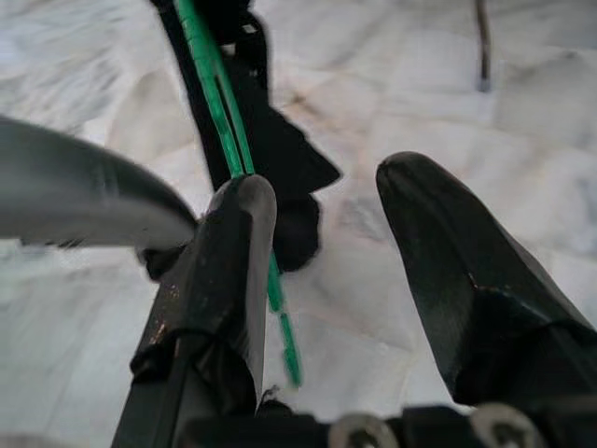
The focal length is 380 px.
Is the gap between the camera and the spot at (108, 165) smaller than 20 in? Yes.
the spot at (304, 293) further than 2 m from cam No.
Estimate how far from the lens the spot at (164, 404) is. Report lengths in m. Somewhere near 0.07 m.
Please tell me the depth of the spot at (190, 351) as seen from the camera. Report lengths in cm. 8 cm.
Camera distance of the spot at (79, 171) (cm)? 31 cm from the camera.
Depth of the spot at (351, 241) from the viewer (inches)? That's 33 in.
